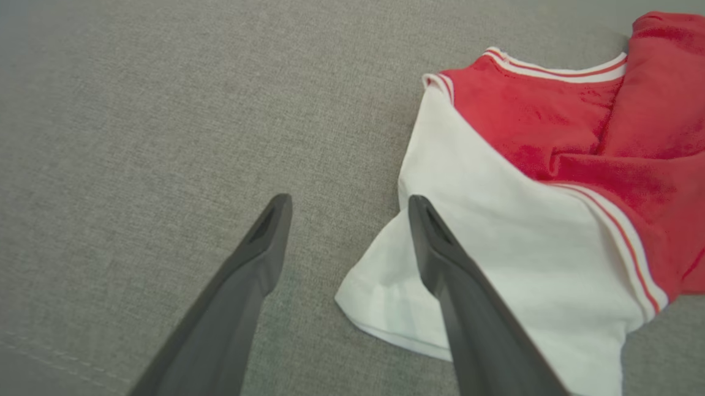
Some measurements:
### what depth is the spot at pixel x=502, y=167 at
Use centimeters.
13.0 centimeters

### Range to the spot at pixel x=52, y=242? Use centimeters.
12.3 centimeters

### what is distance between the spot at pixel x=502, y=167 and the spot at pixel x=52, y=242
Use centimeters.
20.1 centimeters

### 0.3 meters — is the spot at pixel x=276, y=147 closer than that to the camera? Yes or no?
yes

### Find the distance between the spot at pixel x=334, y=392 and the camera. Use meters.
0.122 meters

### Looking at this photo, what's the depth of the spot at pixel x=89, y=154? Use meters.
0.140 meters

